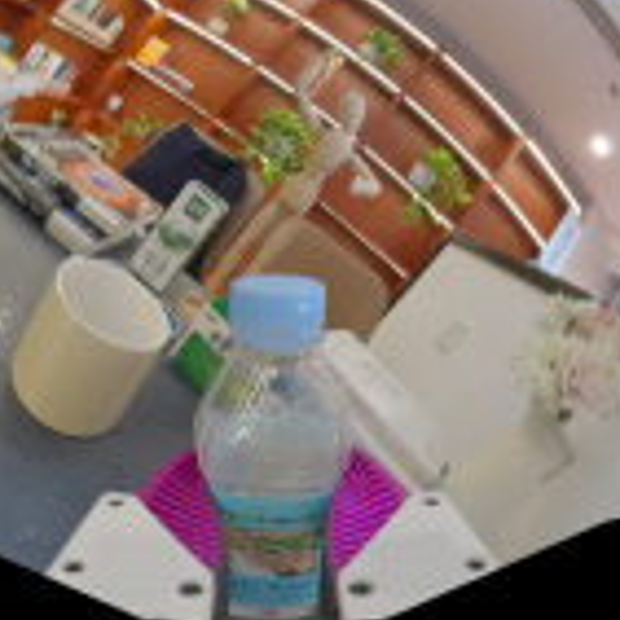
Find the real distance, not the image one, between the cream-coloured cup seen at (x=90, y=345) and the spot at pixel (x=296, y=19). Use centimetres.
242.6 cm
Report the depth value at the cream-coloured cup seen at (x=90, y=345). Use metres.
0.179 m
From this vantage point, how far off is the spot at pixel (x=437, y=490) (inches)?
16.7 in
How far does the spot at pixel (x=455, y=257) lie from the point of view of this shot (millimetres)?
1211 mm
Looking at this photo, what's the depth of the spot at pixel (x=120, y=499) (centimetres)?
8.8 cm
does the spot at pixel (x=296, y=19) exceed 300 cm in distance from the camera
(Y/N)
N
